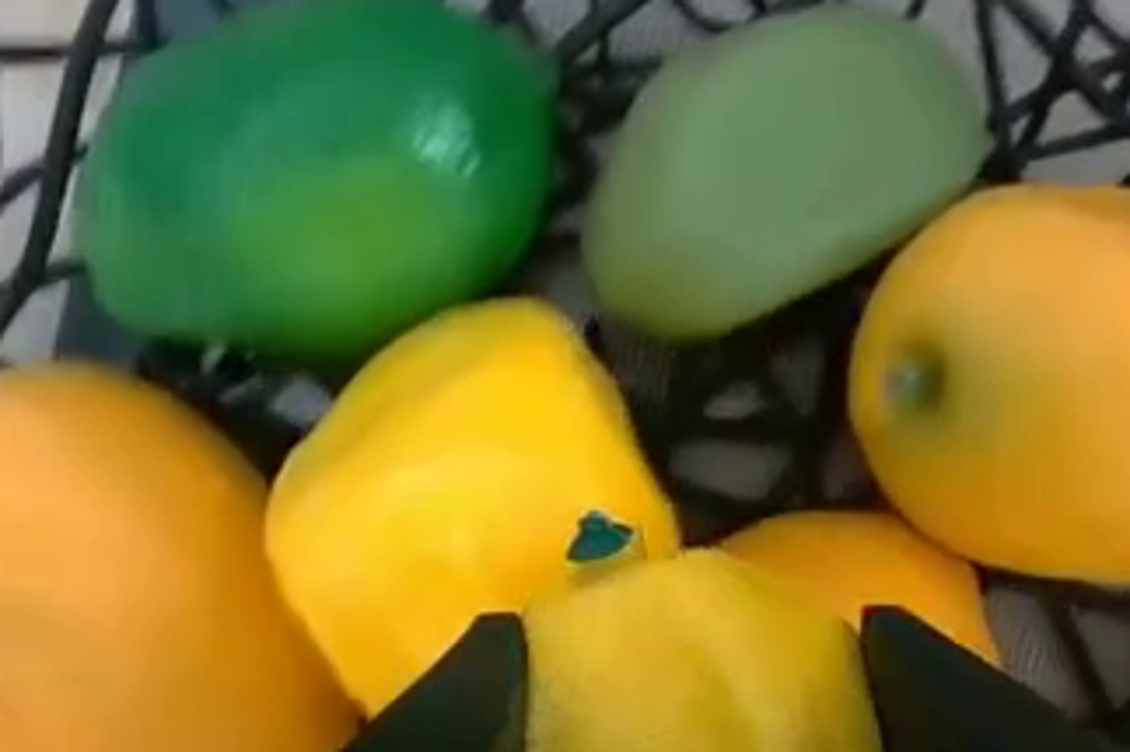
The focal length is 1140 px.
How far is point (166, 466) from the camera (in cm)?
14.0
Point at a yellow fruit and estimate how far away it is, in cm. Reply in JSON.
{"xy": [68, 634], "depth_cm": 13.5}
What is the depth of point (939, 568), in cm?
14.5
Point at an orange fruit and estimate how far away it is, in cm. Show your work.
Position in the image: (848, 554)
Opposite edges: (778, 519), (992, 638)
Apparent size = √((992 − 778)² + (638 − 519)²) = 245 px
True size ≈ 3.1 cm
Depth = focal length × true size ÷ apparent size = 1140 × 3.1 ÷ 245 = 14.4 cm
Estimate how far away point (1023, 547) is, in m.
0.144
